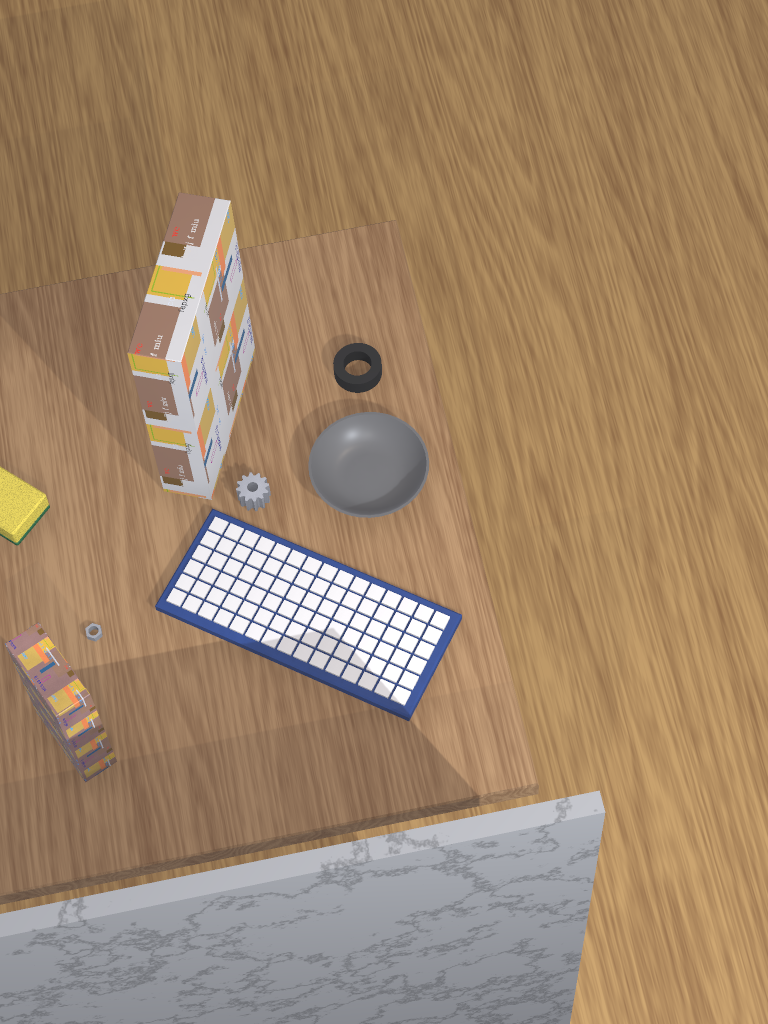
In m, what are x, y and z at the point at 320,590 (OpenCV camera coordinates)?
(-0.068, 0.084, 2.284)

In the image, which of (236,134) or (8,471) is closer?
(8,471)

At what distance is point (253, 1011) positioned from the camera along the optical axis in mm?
2139

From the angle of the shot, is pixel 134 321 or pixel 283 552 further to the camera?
pixel 134 321

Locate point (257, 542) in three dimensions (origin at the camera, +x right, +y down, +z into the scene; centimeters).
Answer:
(-13.7, 3.3, 231.7)

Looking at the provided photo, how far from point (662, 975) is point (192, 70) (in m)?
1.649

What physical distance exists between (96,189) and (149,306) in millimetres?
1316

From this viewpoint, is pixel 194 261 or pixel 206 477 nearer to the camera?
pixel 194 261

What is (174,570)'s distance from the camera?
232.0 centimetres

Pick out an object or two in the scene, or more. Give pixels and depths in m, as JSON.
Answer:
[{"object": "keyboard", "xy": [310, 614], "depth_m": 2.272}]

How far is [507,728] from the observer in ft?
7.290

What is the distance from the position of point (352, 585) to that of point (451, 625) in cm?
11.5

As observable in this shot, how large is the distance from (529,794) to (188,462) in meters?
0.504

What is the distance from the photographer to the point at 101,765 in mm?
2202

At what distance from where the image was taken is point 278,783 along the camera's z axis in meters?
2.203

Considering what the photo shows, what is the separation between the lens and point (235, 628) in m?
2.267

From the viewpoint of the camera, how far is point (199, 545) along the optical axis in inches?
91.11

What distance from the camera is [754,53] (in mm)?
3476
